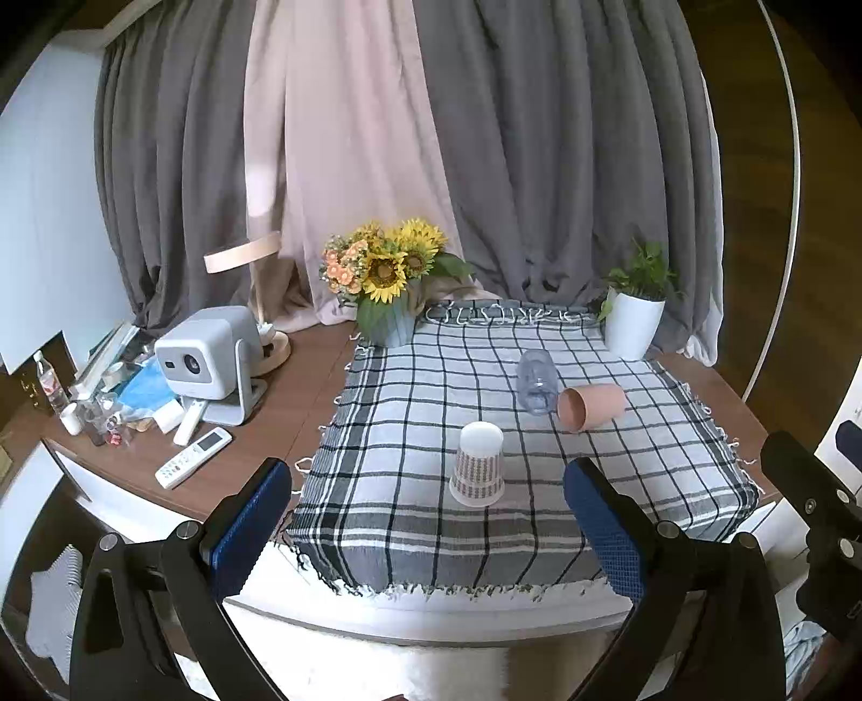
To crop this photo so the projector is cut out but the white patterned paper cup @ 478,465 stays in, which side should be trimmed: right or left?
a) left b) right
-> a)
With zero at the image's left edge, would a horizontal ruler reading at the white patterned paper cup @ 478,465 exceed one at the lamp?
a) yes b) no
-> a)
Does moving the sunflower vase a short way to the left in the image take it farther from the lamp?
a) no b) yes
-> a)
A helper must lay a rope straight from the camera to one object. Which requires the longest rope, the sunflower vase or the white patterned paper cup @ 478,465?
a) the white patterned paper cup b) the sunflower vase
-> b)
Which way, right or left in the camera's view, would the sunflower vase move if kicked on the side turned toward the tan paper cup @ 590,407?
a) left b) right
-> a)
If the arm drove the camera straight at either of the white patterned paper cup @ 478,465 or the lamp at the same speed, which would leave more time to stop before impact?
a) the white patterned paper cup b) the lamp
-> b)
